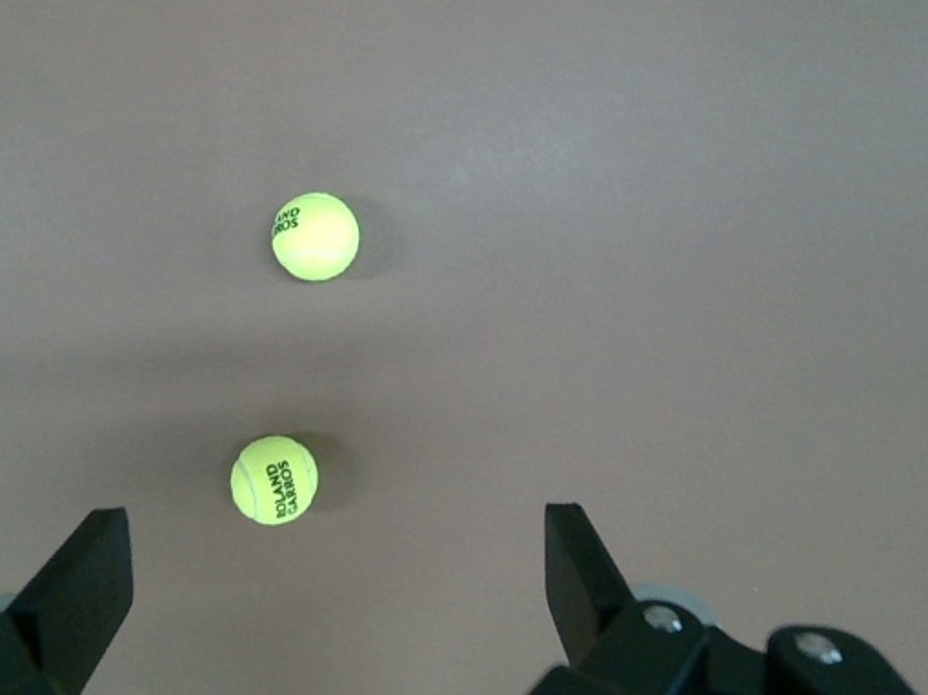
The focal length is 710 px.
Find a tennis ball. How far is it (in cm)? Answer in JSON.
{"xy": [273, 475], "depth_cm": 53.2}
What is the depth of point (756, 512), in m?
0.585
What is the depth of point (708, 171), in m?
0.575
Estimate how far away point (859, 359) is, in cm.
57.8
